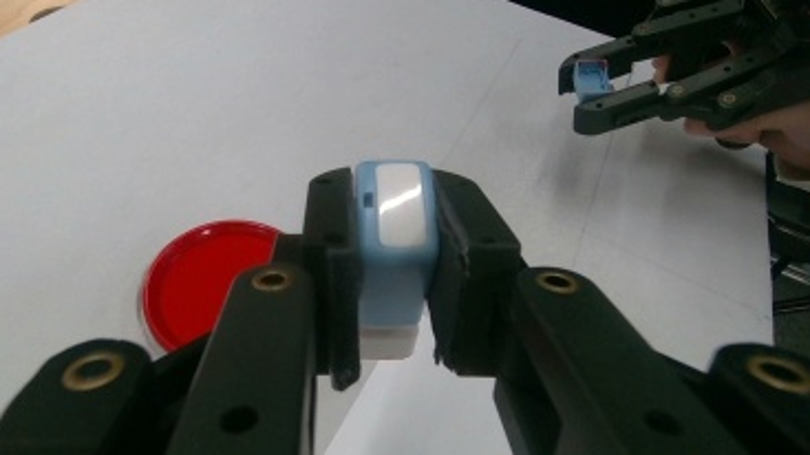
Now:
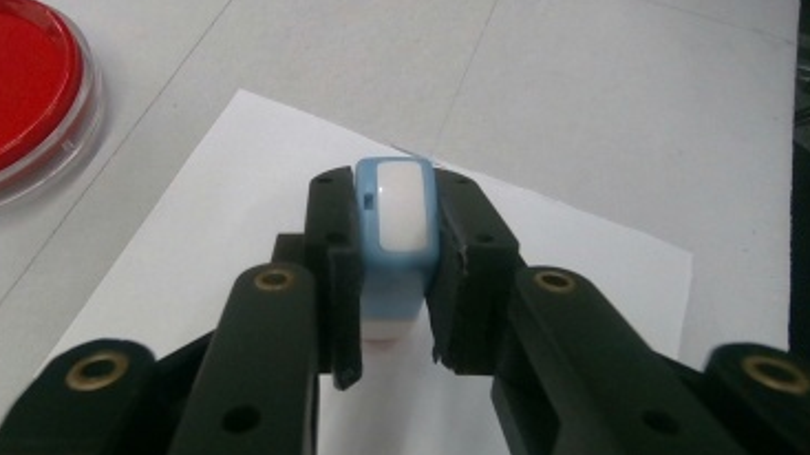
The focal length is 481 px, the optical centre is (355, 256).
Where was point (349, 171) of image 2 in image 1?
on the gripper
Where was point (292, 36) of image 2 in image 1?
hidden
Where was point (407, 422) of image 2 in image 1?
out of view
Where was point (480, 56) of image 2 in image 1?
hidden
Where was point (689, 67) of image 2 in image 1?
[705, 330]
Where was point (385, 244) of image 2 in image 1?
moved
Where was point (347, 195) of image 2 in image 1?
on the gripper
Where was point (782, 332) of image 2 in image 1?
out of view
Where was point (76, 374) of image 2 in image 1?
on the gripper
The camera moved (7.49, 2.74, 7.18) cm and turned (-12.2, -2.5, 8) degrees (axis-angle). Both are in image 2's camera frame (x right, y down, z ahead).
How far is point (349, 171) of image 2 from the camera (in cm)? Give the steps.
Same point in image 1: it moves with the camera, so can't triangulate
Depth: about 11.5 cm
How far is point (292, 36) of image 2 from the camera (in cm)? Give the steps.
Same point in image 1: hidden, so can't triangulate
Depth: about 17.0 cm
